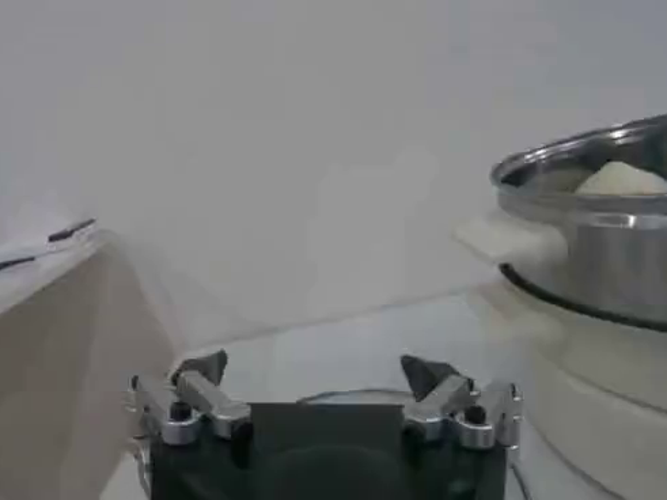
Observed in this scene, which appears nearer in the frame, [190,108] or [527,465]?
[527,465]

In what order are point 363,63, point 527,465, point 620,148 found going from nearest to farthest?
1. point 527,465
2. point 620,148
3. point 363,63

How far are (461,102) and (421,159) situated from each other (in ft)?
0.284

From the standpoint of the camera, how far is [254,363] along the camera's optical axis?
61.1cm

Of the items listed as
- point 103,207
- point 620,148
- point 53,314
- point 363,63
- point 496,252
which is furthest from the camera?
point 53,314

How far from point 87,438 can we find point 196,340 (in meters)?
0.298

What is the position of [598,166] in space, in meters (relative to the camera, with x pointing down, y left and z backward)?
(-0.078, -0.247, -0.441)

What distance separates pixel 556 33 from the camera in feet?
1.886

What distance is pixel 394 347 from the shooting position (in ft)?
1.899

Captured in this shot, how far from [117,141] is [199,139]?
0.117 m

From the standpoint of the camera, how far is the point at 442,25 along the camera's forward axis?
0.569 meters

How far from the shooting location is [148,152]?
0.611 metres

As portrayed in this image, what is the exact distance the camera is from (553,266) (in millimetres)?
294

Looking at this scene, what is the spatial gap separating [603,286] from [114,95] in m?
0.598

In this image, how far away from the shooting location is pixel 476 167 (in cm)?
62.8

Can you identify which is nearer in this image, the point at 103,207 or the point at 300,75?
the point at 300,75

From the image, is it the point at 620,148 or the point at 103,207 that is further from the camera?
the point at 103,207

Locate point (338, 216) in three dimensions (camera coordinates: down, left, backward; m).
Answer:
(-0.048, -0.006, -0.646)

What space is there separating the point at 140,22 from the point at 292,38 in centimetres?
19.9

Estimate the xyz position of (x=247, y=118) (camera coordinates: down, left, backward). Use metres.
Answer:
(-0.178, 0.117, -0.600)

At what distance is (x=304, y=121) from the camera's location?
60.4 centimetres

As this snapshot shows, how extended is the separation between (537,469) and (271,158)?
0.464 metres

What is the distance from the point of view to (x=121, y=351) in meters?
0.710
